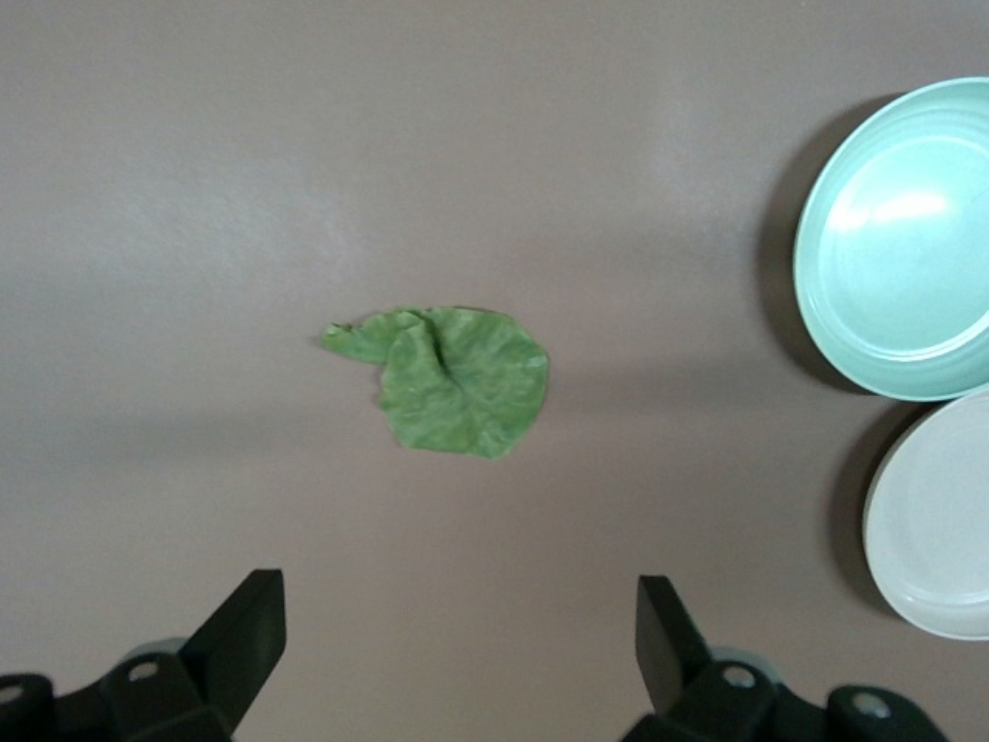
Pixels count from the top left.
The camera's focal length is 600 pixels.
What is the forward (approach-axis) distance from the jaw tips to the beige-pink plate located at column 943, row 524?
=> 26.6 centimetres
Measured only along the gripper's pointing direction, how far away from the fingertips is the lettuce?
=> 23.6 centimetres
Is the beige-pink plate positioned to the left or right of the gripper in this frame?
=> right
Horizontal alignment with the lettuce requires moving which way, left or right?
=> left
